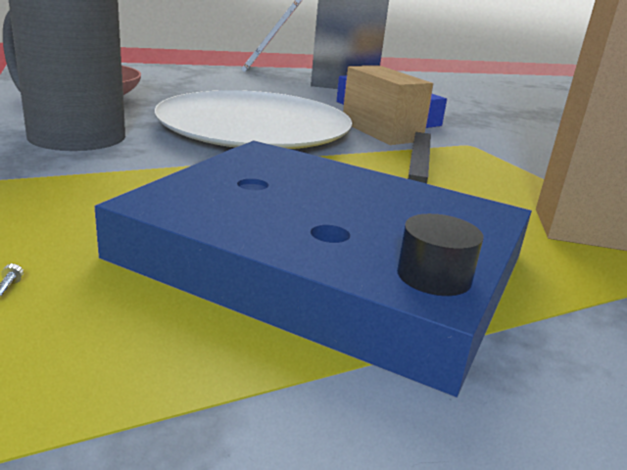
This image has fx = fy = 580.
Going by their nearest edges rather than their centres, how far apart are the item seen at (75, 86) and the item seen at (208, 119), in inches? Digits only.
1.1
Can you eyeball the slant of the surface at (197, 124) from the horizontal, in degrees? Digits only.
0
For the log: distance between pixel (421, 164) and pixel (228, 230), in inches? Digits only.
9.2
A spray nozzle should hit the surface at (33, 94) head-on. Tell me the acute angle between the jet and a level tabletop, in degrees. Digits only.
0
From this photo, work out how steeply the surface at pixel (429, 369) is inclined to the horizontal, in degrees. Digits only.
90
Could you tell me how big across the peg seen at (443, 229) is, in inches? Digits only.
1.4
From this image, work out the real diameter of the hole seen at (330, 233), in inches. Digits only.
0.8
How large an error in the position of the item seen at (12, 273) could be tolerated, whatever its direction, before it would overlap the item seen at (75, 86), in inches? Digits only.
8.0
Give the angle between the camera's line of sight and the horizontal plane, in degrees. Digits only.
26
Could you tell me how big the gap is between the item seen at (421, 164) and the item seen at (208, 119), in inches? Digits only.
2.4
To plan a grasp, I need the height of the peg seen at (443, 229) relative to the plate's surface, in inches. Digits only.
0.9
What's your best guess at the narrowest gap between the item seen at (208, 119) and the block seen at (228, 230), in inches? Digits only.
1.7
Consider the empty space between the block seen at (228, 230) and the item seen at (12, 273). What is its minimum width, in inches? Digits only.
1.5
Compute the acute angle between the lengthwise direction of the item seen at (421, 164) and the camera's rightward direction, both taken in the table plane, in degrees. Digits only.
79
